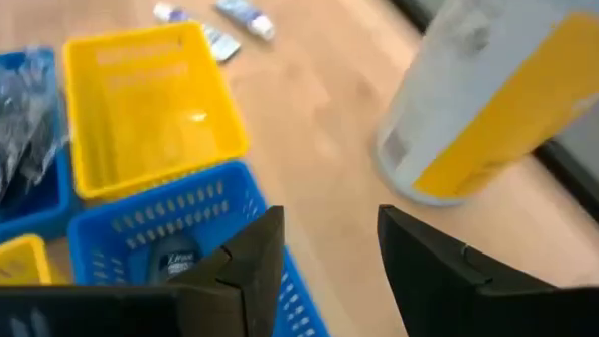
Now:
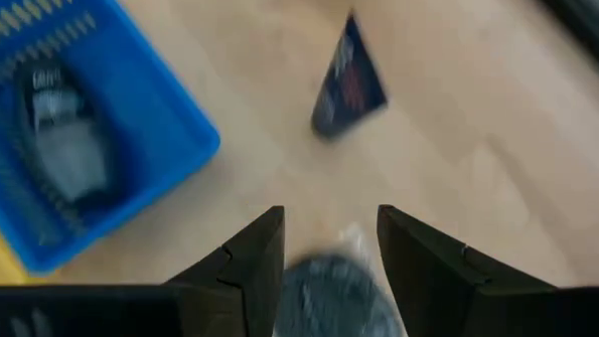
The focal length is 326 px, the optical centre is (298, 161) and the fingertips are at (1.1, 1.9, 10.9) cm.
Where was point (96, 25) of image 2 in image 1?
[227, 209]
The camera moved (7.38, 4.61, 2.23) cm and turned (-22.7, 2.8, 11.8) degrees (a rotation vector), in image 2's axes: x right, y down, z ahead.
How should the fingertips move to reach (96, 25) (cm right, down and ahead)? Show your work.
Same point in image 1: (227, 209)
Lens distortion: small
With the camera's turn undone = (227, 209) rotated by (22.7, -2.8, -11.8) degrees = (207, 94)
Shift in x = 207 − 96 = 111 px
Pixels from centre = 207 − 298 = -91 px
Depth = (focal length × move right − pixels from centre × move ahead) / shift = (326 × 7.38 − (-91) × 2.23) / 111 = (2405.88 − (-202.93)) / 111 = 2608.81 / 111 = 23.5 cm
Right of the camera ≈ -14.8 cm
Down from the camera ≈ -9.9 cm
Offset = (right, down, depth) − fingertips = (-14.8, -9.9, 23.5) − (1.1, 1.9, 10.9) = (-15.9, -11.8, 12.6) cm
Between the fingers? no
